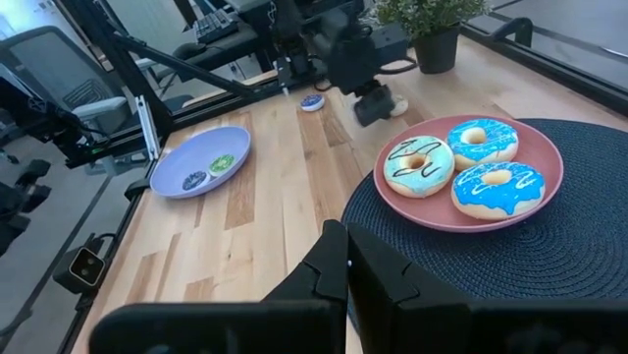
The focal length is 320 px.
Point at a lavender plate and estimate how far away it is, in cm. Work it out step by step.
Position in the image: (182, 178)
Edge pixels: (153, 190), (249, 137)
Span in the image = √((249 - 153)² + (190 - 137)²) = 110 px
Real span ≈ 19.0 cm
Distance from the camera = focal length · real span / span in the image = 320 · 19.0 / 110 = 55.3 cm
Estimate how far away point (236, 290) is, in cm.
35.9
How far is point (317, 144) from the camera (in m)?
0.540
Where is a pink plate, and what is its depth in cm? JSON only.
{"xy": [433, 211], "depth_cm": 34.5}
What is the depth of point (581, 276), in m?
0.260
